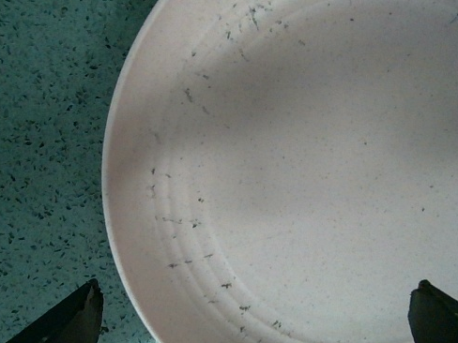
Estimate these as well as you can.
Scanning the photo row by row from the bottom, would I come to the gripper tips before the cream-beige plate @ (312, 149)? Yes.
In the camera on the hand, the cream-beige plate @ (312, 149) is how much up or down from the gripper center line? I'd say 1.2cm up.
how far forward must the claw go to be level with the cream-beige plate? 7.9cm ahead.
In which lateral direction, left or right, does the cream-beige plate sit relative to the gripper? Going by the photo, right.
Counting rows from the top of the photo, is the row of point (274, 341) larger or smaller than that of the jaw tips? The row number is larger for point (274, 341).
